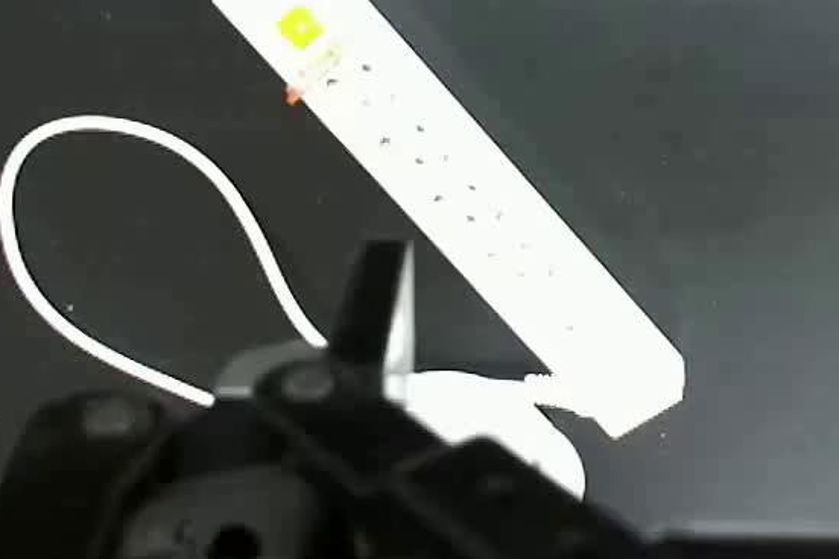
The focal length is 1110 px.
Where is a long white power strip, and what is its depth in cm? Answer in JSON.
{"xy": [294, 5], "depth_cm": 55.7}
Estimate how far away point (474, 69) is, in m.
0.592
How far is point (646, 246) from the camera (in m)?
0.618
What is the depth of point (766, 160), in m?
0.587
